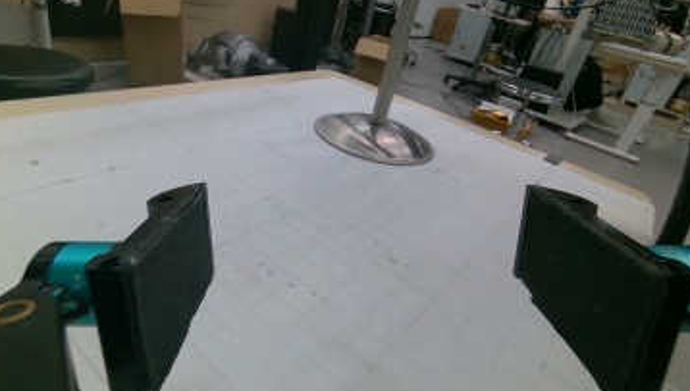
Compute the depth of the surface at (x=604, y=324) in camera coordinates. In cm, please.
7.4 centimetres
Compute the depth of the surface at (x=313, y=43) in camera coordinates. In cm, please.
154.4 centimetres
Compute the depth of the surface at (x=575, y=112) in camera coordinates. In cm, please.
388.0 centimetres
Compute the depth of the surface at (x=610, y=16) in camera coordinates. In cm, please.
328.0 centimetres
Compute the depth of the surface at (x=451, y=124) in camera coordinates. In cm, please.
64.5 centimetres
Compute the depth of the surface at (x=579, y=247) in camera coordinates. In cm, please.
8.2 centimetres
